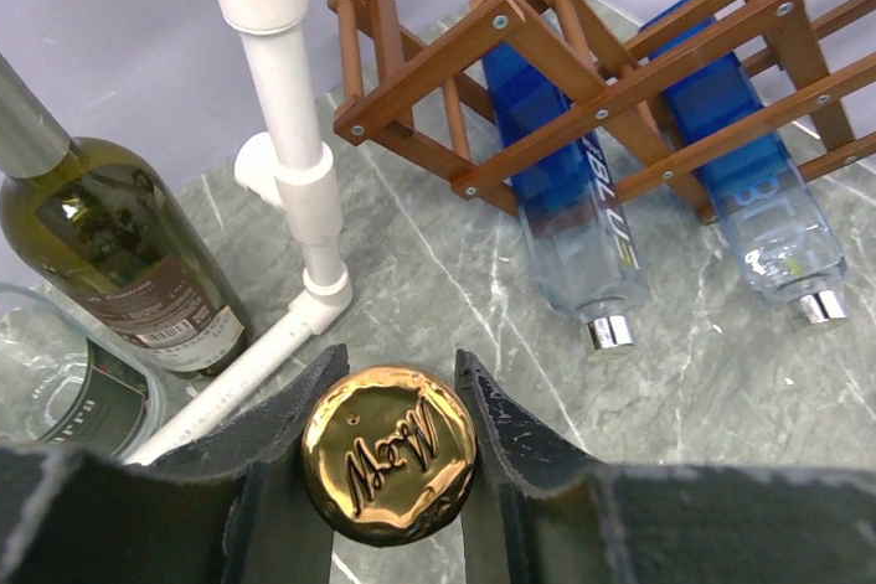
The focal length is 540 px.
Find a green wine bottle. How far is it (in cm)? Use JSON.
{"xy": [116, 234], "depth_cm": 25.1}
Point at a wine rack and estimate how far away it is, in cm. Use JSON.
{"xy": [424, 71], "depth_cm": 29.1}
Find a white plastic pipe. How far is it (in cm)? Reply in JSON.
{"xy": [293, 135], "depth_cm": 25.9}
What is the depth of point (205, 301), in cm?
32.7
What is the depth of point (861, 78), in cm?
34.2
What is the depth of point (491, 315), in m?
0.446
